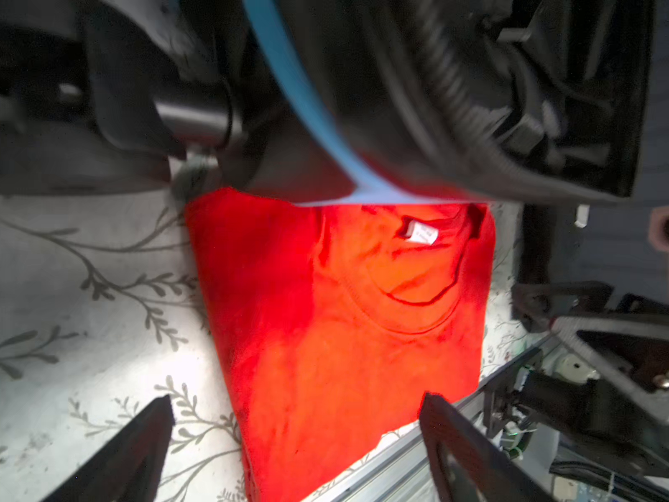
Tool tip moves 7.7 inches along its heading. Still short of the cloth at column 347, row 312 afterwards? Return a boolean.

false

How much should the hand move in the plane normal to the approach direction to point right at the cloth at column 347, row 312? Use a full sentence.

In the gripper frame, pointing the fingers straight at the cloth at column 347, row 312 calls for a shift of 3.5 centimetres to the right and 2.6 centimetres down.

